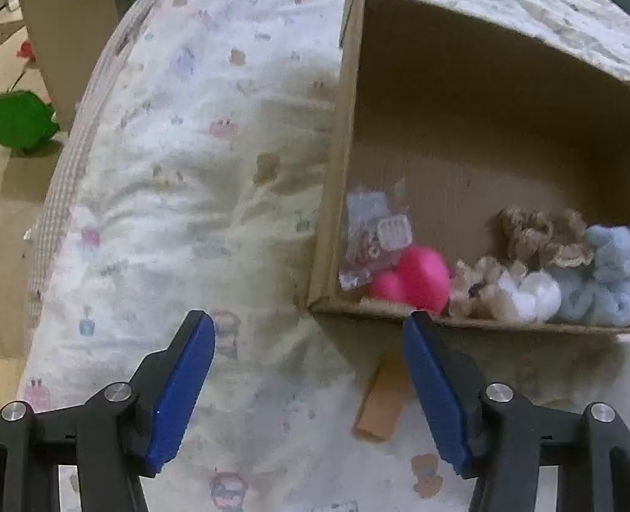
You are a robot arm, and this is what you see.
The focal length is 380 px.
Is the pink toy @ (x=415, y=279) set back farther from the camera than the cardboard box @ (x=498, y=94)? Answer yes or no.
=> no
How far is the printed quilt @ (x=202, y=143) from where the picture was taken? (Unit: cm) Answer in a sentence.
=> The distance between the lens and the printed quilt @ (x=202, y=143) is 27.9 centimetres.
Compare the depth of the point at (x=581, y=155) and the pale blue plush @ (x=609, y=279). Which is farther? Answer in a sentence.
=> Seen from the camera, of the point at (x=581, y=155) and the pale blue plush @ (x=609, y=279) the further one is the point at (x=581, y=155).
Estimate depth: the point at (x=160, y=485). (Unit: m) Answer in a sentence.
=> In this image, the depth of the point at (x=160, y=485) is roughly 0.168 metres.
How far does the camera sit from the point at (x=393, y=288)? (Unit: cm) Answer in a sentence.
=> The point at (x=393, y=288) sits 22.0 centimetres from the camera.
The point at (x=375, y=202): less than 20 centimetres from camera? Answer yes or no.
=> no
